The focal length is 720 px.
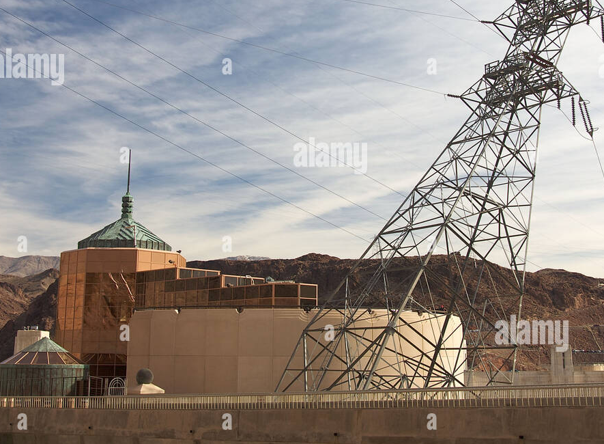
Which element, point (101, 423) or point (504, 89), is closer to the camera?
point (101, 423)

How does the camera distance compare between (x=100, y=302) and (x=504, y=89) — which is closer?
(x=504, y=89)

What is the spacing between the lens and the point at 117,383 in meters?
49.9

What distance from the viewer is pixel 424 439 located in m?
23.5

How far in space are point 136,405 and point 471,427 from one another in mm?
15336

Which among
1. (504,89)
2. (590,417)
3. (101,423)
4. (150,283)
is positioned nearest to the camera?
(590,417)

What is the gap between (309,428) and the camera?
84.7 feet

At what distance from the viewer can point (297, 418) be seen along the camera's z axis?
2611 centimetres

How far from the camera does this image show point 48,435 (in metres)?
33.3

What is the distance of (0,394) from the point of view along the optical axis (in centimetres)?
4152

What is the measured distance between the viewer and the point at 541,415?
834 inches

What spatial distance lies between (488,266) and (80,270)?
30.5m

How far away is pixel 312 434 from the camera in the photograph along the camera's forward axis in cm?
2570

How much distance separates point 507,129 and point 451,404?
839 inches

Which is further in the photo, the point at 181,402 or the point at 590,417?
the point at 181,402

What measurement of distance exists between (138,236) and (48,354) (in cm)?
1397

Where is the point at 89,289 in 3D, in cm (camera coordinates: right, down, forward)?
(-1574, 501, 5400)

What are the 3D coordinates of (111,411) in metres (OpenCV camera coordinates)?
(-8.04, 8.00, 31.07)

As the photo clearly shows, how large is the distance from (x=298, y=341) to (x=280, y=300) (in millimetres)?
6565

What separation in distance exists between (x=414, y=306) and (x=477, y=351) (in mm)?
7789

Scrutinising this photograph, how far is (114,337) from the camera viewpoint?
2089 inches

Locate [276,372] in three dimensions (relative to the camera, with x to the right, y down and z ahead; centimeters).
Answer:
(-146, 882, 4259)

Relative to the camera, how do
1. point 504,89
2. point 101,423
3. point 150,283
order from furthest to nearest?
1. point 150,283
2. point 504,89
3. point 101,423
